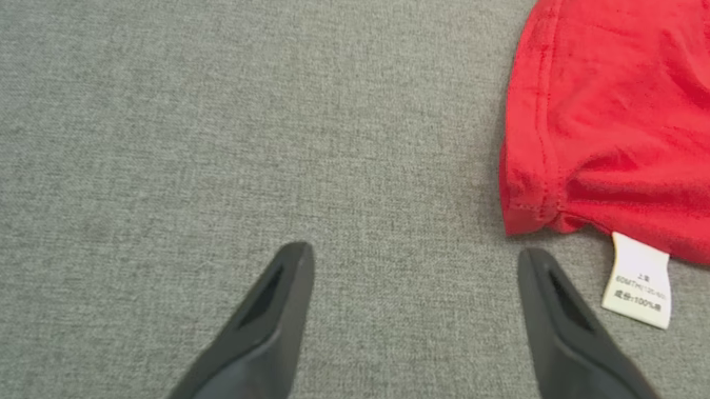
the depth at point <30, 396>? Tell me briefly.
I'd estimate 0.136 meters.
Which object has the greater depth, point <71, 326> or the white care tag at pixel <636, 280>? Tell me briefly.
That's the white care tag at pixel <636, 280>.
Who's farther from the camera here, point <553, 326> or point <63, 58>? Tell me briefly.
Point <63, 58> is more distant.
